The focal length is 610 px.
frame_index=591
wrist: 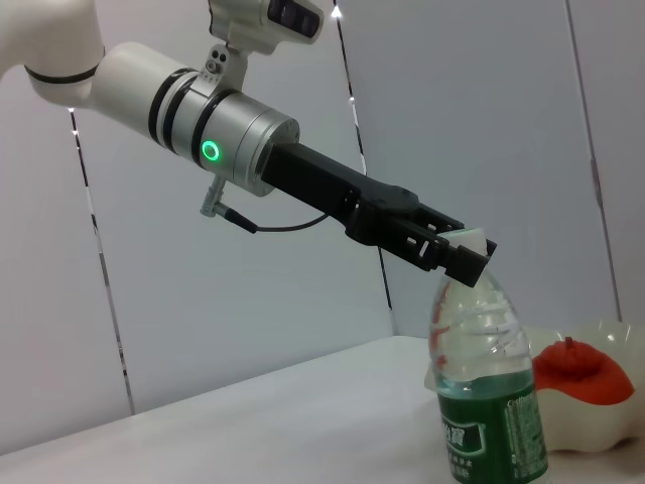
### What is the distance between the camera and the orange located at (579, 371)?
462 mm

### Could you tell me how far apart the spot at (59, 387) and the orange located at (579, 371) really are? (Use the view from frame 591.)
614 mm

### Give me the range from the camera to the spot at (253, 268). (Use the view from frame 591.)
880 mm

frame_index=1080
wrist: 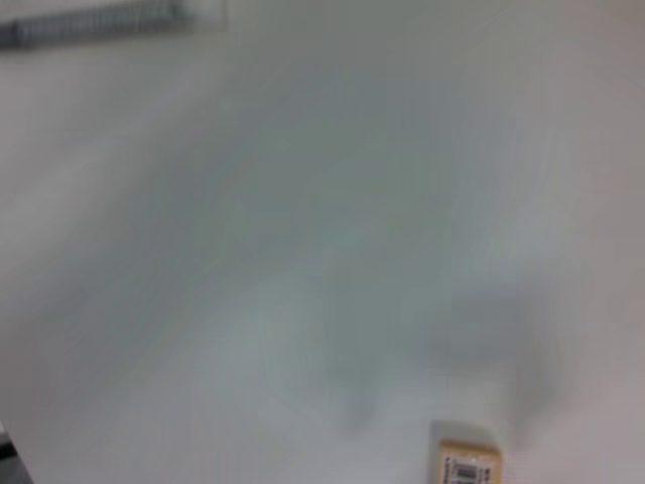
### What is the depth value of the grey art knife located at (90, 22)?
275 mm

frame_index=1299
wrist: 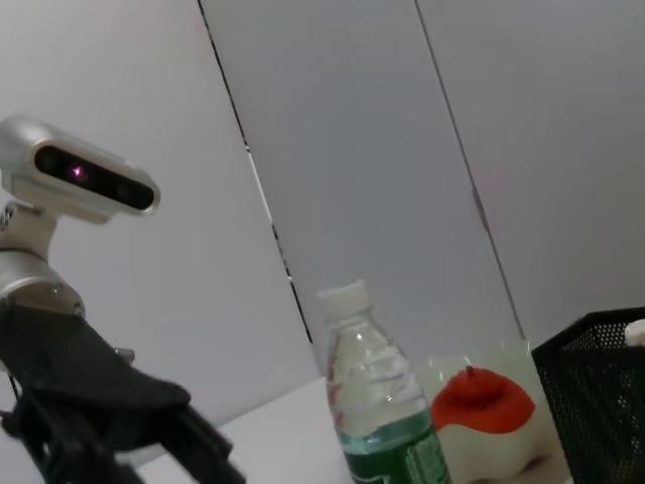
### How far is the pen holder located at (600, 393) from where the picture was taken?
328 mm

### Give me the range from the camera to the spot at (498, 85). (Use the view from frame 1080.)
245 mm

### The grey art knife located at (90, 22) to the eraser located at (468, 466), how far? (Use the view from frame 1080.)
244 mm

